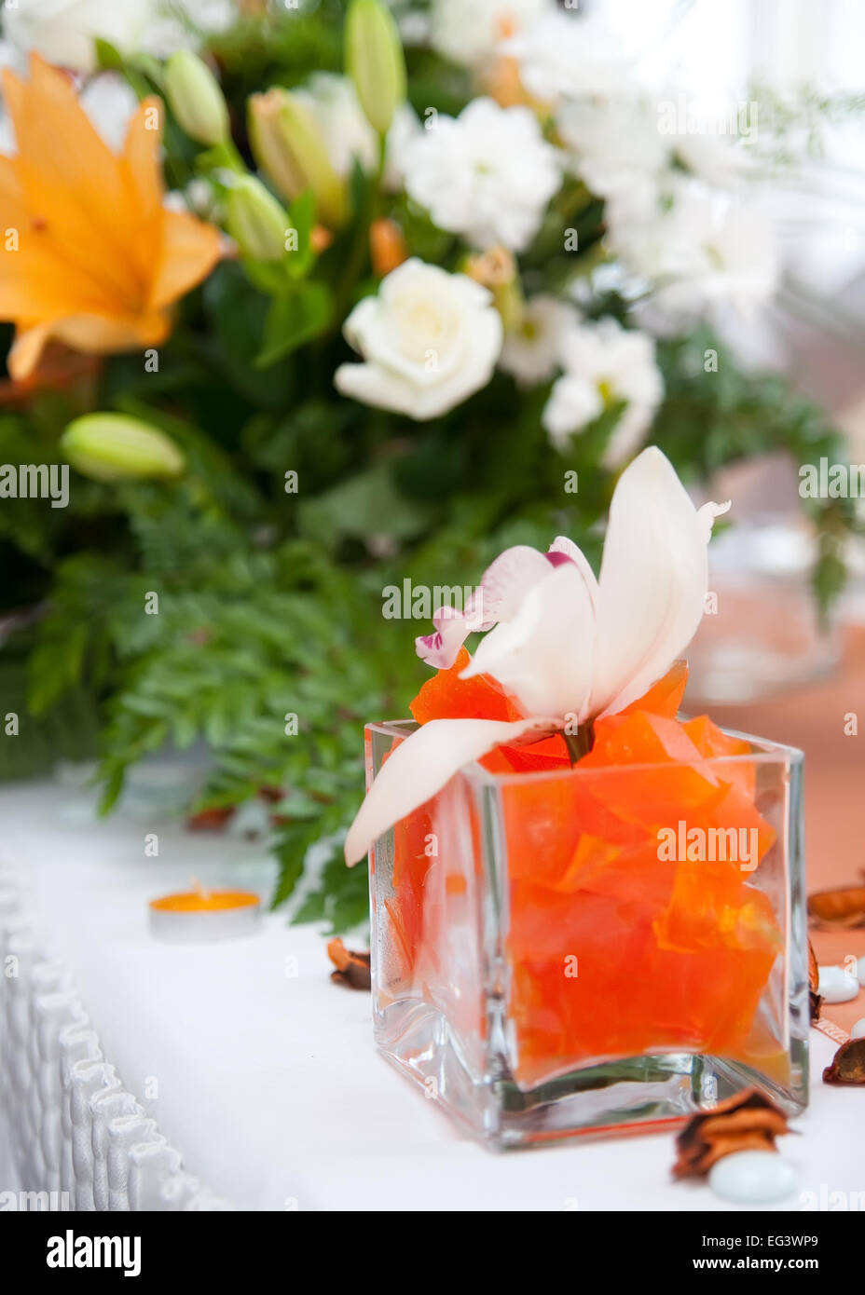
Operator: Depth of the tea light candle at (203, 916) from the viewer?
Robot: The camera is 0.692 metres from the tea light candle at (203, 916).
Operator: Is the square glass vase at (595, 942) less than 0.4 metres from the camera? Reply YES or NO.
Robot: NO
Operator: distance between the floral arrangement at (583, 825) and the white orchid flower at (559, 636)?
Robot: Looks like 0.048 metres.
Operator: Tell me the distance between the camera and the white confetti candy at (752, 1178).
Robot: The depth is 0.494 metres.
Operator: What's the camera depth reading for the white orchid flower at (559, 636)?
Robot: 0.515 metres or so.
Operator: The point at (347, 991) or the pink-tinged orchid petal at (648, 580): which one is farther away from the camera?
Robot: My answer is the point at (347, 991).
Operator: Where along the depth axis is the floral arrangement at (583, 825), counting from the camera?
Robot: It's roughly 0.507 metres from the lens.
Operator: Which would the camera see as farther away: the point at (431, 496) or the point at (560, 964)?
Robot: The more distant is the point at (431, 496).
